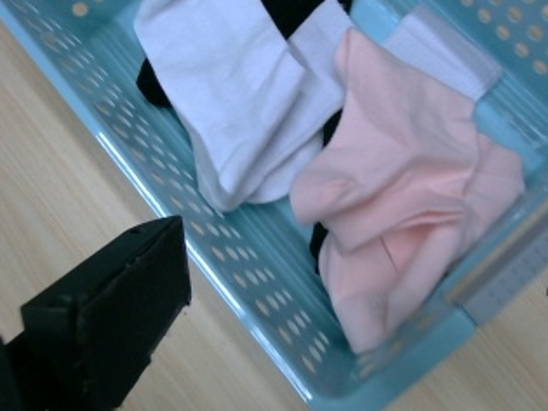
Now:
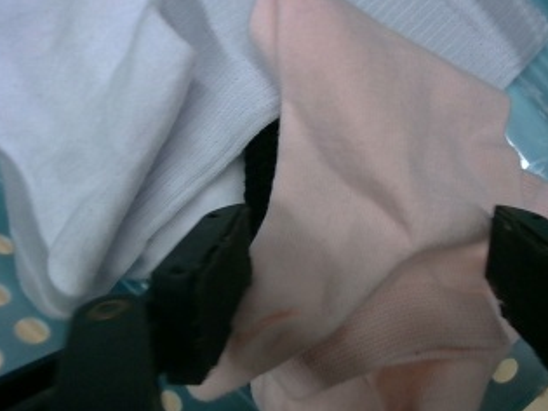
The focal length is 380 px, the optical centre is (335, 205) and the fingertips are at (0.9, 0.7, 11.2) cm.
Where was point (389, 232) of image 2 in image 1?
[398, 149]
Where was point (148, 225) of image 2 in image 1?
[267, 167]
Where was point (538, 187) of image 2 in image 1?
[491, 145]
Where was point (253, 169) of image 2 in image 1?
[326, 136]
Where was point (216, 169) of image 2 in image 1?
[308, 136]
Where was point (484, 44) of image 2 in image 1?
[462, 77]
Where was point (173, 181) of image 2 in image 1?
[283, 143]
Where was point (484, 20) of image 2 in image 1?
[461, 63]
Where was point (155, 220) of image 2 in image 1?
[271, 165]
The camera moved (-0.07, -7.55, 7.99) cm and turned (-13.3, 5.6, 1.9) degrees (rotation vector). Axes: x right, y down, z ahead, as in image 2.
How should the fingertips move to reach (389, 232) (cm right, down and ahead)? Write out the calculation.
Match in image 1: (398, 149)
Lens distortion: small
With the camera's turn undone = (398, 149) rotated by (13.3, -5.6, -1.9) degrees = (359, 53)
Shift in y = 53 - 232 = -179 px
Pixels from centre = 53 - 205 = -152 px
Depth = (focal length × move down - pixels from centre × move ahead) / shift = (380 × (-7.55) - (-152) × 7.99) / (-179) = (-2869 - (-1214.48)) / (-179) = -1654.52 / (-179) = 9.2 cm
Right of the camera = (x - centre x) × depth / focal length = (389 - 335) × 9.2 / 380 = 1.3 cm
Down from the camera = (y - centre y) × depth / focal length = (232 - 205) × 9.2 / 380 = 0.7 cm
Offset = (right, down, depth) - fingertips = (1.3, 0.7, 9.2) - (0.9, 0.7, 11.2) = (0.4, 0.0, -2.0) cm
Between the fingers? yes
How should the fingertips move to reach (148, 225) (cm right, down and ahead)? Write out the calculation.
Match in image 1: (267, 167)
Lens distortion: small
With the camera's turn undone = (267, 167) rotated by (13.3, -5.6, -1.9) degrees = (220, 75)
Shift in y = 75 - 225 = -150 px
Pixels from centre = 75 - 205 = -130 px
Depth = (focal length × move down - pixels from centre × move ahead) / shift = (380 × (-7.55) - (-130) × 7.99) / (-150) = (-2869 - (-1038.7)) / (-150) = -1830.3 / (-150) = 12.2 cm
Right of the camera = (x - centre x) × depth / focal length = (148 - 335) × 12.2 / 380 = -6.0 cm
Down from the camera = (y - centre y) × depth / focal length = (225 - 205) × 12.2 / 380 = 0.6 cm
Offset = (right, down, depth) - fingertips = (-6.0, 0.6, 12.2) - (0.9, 0.7, 11.2) = (-6.9, -0.1, 1.0) cm
Between the fingers? no
